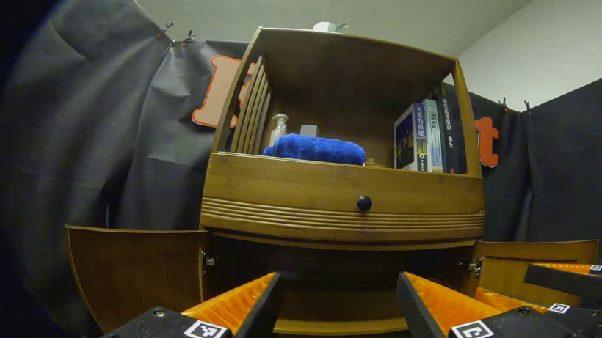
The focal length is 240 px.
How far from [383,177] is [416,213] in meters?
0.062

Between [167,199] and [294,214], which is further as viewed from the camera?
[167,199]

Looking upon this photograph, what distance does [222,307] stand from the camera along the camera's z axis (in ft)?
0.282

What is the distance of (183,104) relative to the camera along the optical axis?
65.4 centimetres

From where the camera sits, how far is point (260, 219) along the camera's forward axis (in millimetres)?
238

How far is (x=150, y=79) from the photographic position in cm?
61.2

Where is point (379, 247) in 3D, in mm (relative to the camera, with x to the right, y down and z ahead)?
(84, 100, 235)

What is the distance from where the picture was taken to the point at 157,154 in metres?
0.608

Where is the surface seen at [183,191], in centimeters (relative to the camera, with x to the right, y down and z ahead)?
(-34.6, 7.4, 62.7)

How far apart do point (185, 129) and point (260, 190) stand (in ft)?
1.762

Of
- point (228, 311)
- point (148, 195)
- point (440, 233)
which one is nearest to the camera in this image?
point (228, 311)

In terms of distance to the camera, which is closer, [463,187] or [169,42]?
[463,187]

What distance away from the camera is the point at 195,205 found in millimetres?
634

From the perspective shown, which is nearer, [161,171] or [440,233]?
[440,233]

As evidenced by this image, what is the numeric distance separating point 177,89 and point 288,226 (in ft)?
2.213

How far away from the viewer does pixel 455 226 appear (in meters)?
0.235

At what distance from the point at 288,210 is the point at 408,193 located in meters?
0.135

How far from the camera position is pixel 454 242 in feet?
0.770

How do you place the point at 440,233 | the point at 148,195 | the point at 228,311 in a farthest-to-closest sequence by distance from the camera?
the point at 148,195 > the point at 440,233 > the point at 228,311

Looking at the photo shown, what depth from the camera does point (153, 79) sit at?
24.38 inches

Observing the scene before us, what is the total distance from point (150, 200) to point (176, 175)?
0.391 feet

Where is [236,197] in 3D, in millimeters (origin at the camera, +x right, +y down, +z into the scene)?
(-69, 34, 243)

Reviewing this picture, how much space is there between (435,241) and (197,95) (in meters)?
0.754
